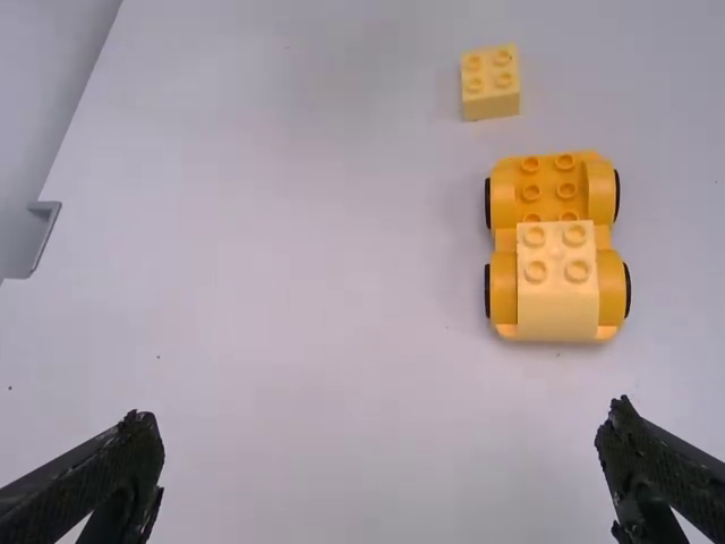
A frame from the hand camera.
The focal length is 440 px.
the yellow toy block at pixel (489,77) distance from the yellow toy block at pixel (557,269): 12.8 cm
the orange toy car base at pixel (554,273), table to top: 4.3 cm
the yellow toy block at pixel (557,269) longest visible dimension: 5.1 cm
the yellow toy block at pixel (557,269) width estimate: 3.1 cm
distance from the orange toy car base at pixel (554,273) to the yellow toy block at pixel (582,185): 5.6 cm
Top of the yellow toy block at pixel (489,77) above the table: 2.4 cm
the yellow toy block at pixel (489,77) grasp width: 3.1 cm
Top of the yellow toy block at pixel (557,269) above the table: 4.3 cm
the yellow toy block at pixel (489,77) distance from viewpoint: 24.9 cm
